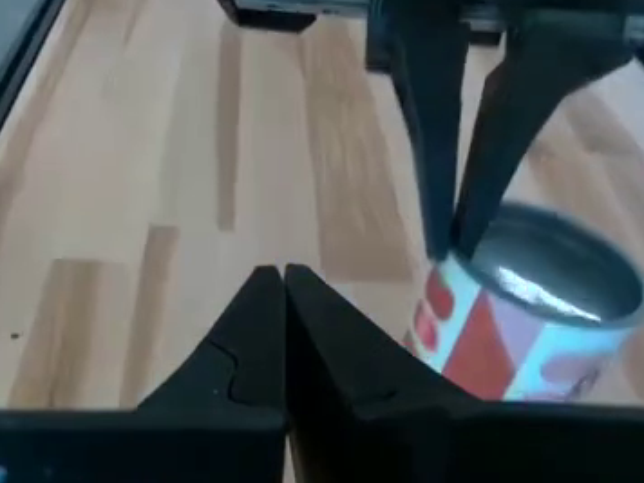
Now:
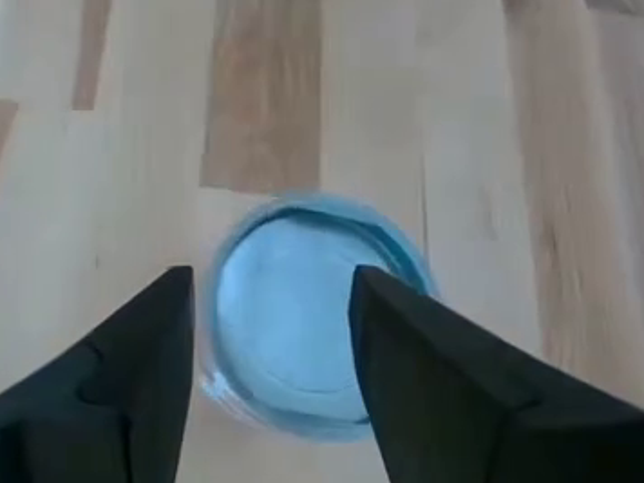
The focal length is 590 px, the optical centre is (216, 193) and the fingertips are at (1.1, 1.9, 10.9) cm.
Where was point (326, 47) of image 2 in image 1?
[398, 187]
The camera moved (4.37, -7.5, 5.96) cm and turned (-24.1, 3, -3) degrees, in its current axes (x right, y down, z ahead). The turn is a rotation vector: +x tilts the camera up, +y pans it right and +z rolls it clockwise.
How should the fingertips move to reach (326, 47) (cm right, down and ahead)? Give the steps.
Match in image 1: (398, 187)
Lens distortion: small
Without the rotation = (398, 187) rotated by (24.1, -3, 3) degrees = (387, -66)
Shift in y = -66 - 47 = -113 px
Pixels from centre = -66 - 193 = -259 px
Depth = (focal length * move down - pixels from centre * move ahead) / shift = (590 * (-7.5) - (-259) * 5.96) / (-113) = (-4425 - (-1543.64)) / (-113) = -2881.36 / (-113) = 25.5 cm
Right of the camera = (x - centre x) * depth / focal length = (326 - 216) * 25.5 / 590 = 4.8 cm
Down from the camera = (y - centre y) * depth / focal length = (47 - 193) * 25.5 / 590 = -6.3 cm
Offset = (right, down, depth) - fingertips = (4.8, -6.3, 25.5) - (1.1, 1.9, 10.9) = (3.7, -8.2, 14.6) cm
If I closed now, would that point be between the fingertips? no
